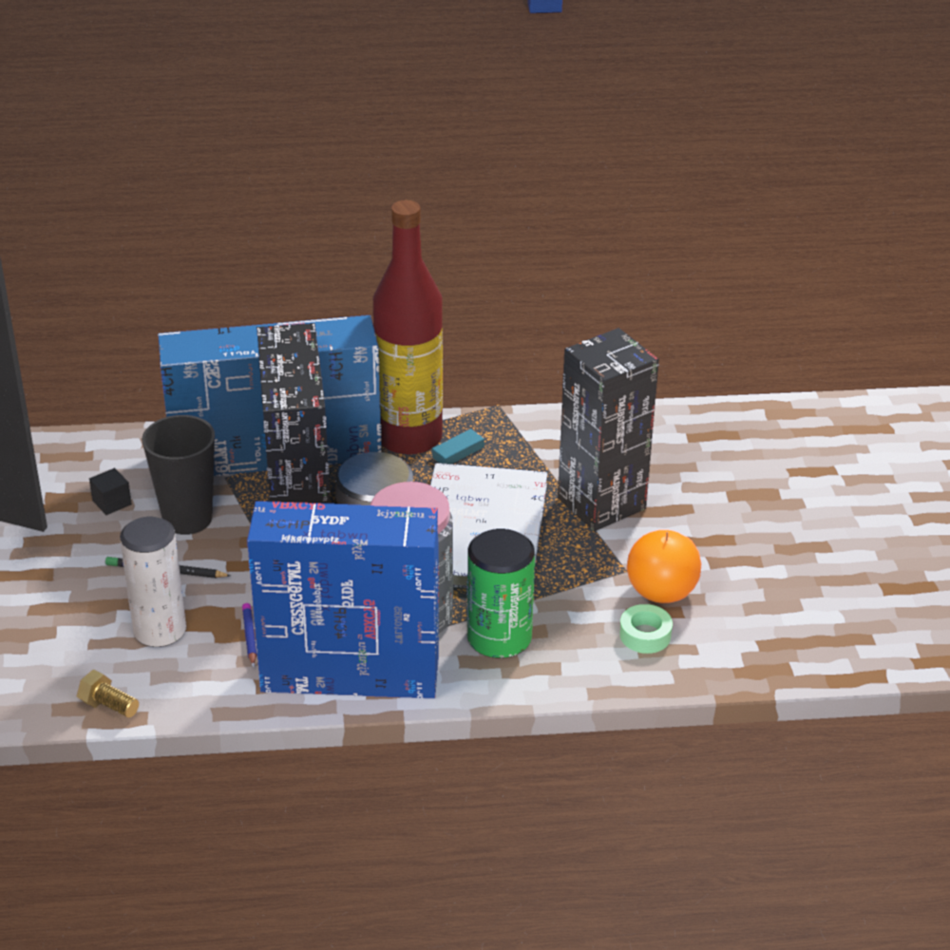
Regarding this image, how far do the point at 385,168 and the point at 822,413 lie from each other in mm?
1980

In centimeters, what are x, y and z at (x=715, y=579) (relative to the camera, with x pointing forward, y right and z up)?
(198.6, 25.3, -11.0)

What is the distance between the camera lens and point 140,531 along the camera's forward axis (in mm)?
1833

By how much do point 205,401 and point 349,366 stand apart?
16.0 cm

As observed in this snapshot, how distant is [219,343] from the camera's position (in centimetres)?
204.2

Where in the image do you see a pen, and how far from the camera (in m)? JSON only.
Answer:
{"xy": [249, 633], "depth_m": 1.903}

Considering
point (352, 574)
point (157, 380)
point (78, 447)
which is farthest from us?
point (157, 380)

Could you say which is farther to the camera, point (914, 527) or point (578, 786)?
point (578, 786)

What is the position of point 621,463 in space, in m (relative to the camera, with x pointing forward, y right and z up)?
(2.006, 0.156, 0.013)

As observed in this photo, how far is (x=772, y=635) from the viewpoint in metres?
1.921

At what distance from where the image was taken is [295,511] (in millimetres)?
1760

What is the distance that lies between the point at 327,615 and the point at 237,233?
2.142 meters

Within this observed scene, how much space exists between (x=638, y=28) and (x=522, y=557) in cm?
297.8

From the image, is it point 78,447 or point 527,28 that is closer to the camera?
point 78,447

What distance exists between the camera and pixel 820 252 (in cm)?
376.6

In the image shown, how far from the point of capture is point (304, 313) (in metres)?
3.581

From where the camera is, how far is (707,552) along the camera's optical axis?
6.627 ft

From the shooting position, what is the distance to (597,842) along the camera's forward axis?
2578 millimetres
